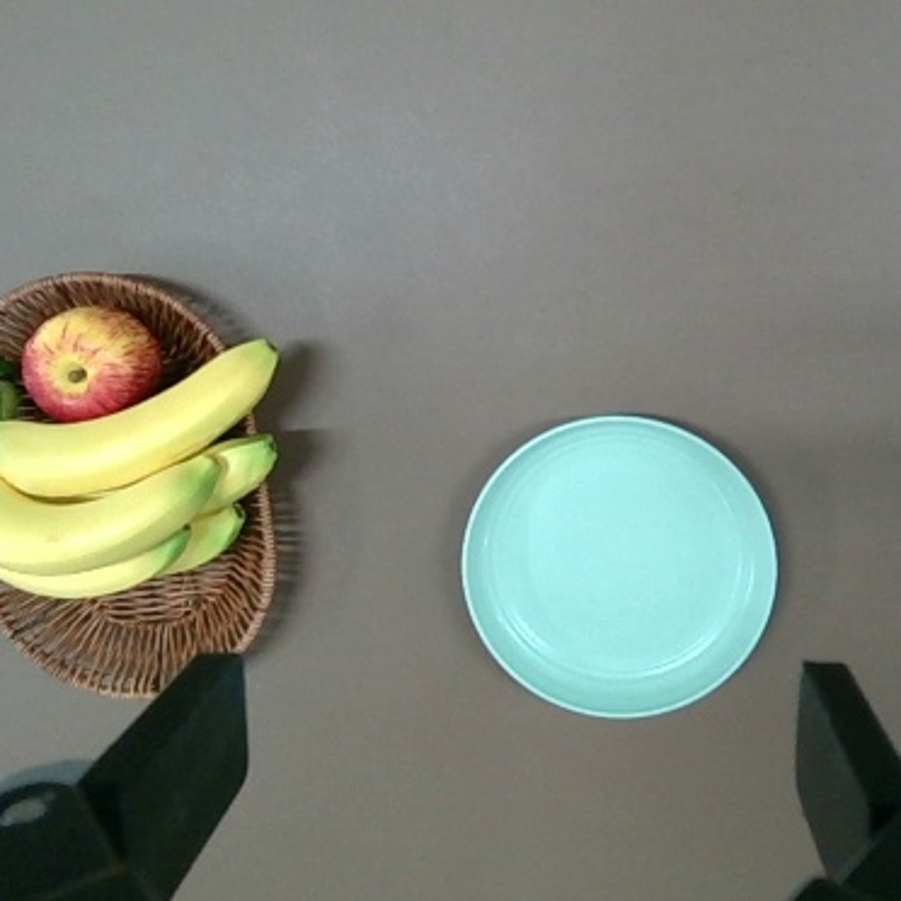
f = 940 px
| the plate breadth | 0.20 m |
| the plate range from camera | 0.61 m |
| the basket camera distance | 0.63 m |
